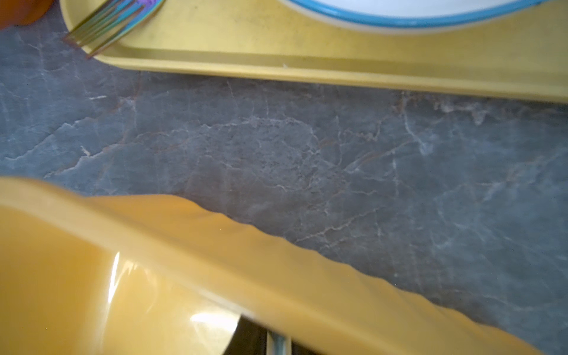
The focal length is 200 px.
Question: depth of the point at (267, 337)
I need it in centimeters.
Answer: Looks like 6.7 centimeters.

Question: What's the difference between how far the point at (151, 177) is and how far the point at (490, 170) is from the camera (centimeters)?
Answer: The gap is 2.3 centimeters.

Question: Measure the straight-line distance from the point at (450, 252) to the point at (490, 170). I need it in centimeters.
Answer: About 3.8 centimeters apart.

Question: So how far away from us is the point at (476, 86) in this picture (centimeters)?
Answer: Approximately 7.6 centimeters.

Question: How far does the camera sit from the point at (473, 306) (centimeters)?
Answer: 9.0 centimeters or so.

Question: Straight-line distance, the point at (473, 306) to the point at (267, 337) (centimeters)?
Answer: Close to 9.5 centimeters.

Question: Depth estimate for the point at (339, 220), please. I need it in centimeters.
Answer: Roughly 9.7 centimeters from the viewpoint.

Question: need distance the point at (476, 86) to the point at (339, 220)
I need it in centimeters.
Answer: I get 7.3 centimeters.

